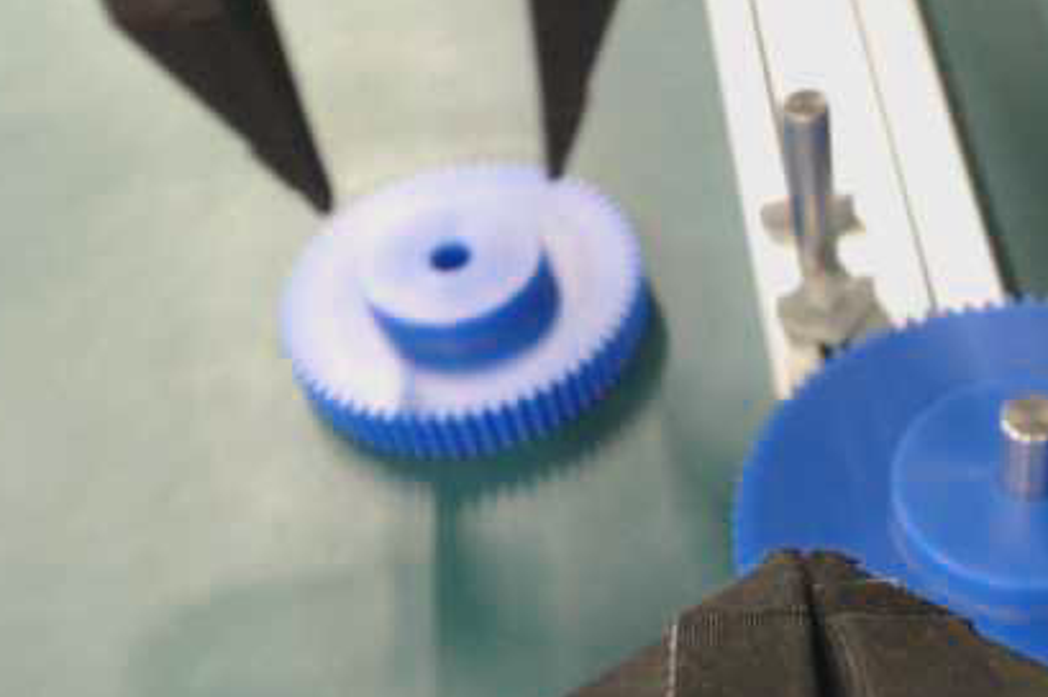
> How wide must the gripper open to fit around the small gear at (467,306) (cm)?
9.8 centimeters
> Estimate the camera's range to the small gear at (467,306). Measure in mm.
440 millimeters
